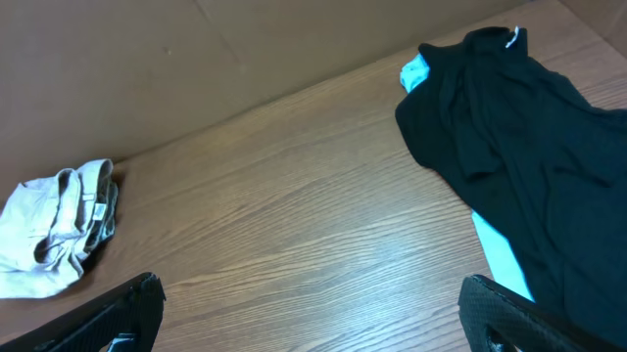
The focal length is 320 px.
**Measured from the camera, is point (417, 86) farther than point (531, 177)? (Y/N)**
Y

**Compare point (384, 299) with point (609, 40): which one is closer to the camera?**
point (384, 299)

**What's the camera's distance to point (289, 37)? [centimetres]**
64.5

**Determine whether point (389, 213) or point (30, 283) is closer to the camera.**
point (389, 213)

